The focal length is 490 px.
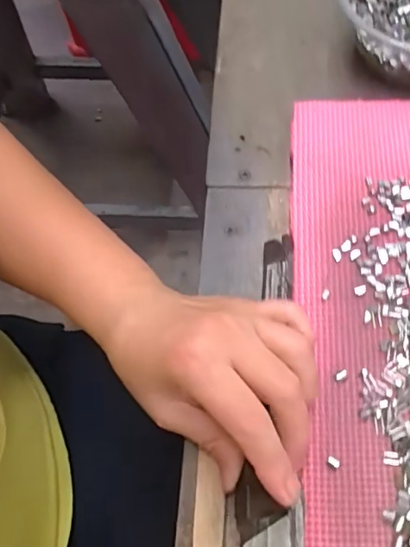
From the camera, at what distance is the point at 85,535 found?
0.434m

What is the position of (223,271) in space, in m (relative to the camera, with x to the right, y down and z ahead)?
(0.016, -0.002, 0.341)

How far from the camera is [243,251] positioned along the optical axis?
338 mm

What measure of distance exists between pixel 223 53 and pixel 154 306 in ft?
0.761

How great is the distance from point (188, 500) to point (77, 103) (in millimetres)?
1178

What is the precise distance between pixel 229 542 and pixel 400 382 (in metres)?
0.127

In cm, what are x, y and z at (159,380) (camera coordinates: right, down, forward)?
(-2.0, 5.4, 25.3)

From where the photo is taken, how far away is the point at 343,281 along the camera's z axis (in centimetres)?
29.3

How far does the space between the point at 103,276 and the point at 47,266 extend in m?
0.033

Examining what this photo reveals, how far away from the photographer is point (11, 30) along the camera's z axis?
1091 millimetres

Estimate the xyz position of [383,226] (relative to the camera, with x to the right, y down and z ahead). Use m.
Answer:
(0.116, -0.031, 0.301)

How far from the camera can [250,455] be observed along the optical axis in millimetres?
225

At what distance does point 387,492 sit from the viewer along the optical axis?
0.818 ft

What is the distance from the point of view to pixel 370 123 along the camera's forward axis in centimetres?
33.2

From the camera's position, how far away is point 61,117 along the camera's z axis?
4.260 ft

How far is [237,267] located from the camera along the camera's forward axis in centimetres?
33.9

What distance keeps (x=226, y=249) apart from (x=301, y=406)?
5.24 inches

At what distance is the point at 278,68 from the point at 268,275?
17.6 centimetres
